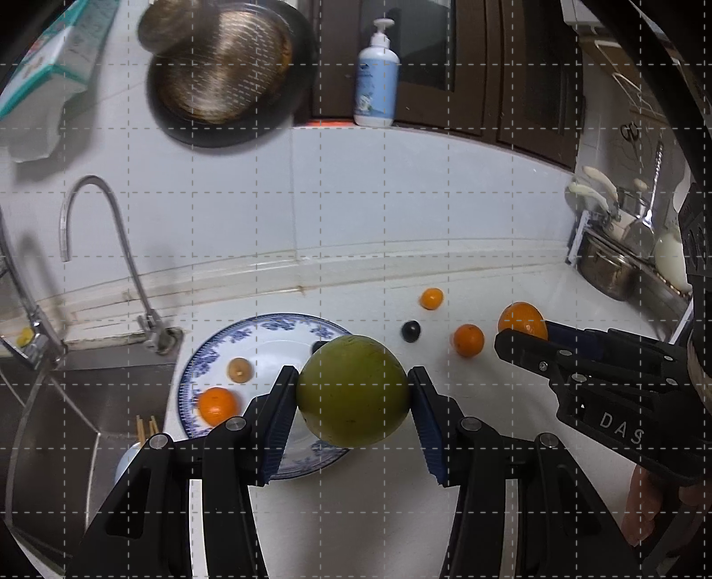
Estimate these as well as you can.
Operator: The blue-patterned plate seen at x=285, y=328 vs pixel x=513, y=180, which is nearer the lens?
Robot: the blue-patterned plate seen at x=285, y=328
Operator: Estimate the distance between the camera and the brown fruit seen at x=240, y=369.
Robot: around 26.5 cm
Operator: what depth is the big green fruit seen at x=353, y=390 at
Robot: around 9.3 cm
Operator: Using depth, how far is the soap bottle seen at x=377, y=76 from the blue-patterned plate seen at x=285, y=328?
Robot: around 37.4 cm
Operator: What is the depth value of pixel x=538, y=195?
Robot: around 46.4 cm
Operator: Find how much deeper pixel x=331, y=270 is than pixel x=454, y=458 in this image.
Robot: around 36.4 cm
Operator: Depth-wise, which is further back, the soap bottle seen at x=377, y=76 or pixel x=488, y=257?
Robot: pixel x=488, y=257
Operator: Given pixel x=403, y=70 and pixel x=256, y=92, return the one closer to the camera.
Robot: pixel x=256, y=92
